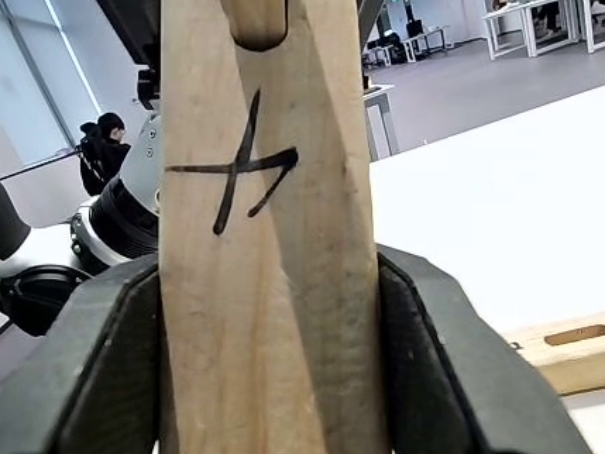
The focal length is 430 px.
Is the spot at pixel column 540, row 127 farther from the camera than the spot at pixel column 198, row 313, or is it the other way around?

the spot at pixel column 540, row 127

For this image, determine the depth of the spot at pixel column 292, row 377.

7.5 centimetres

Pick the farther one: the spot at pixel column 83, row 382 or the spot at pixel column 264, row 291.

the spot at pixel column 264, row 291

